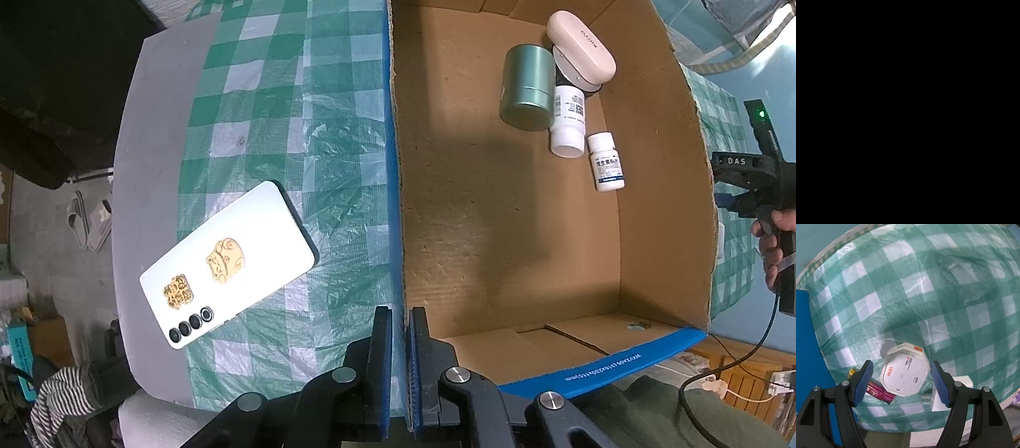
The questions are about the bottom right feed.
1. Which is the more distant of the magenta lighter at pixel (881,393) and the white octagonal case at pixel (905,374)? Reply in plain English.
Between the magenta lighter at pixel (881,393) and the white octagonal case at pixel (905,374), the greater distance from the camera belongs to the magenta lighter.
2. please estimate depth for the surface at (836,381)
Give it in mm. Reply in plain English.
The surface at (836,381) has a depth from the camera of 156 mm.
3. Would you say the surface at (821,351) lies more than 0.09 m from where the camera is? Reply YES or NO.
YES
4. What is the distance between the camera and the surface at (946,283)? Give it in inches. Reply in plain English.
Relative to the camera, the surface at (946,283) sits at a depth of 4.4 in.
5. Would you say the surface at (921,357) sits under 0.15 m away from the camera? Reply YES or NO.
YES
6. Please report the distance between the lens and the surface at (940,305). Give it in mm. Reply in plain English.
From where the picture was taken, the surface at (940,305) is about 117 mm away.
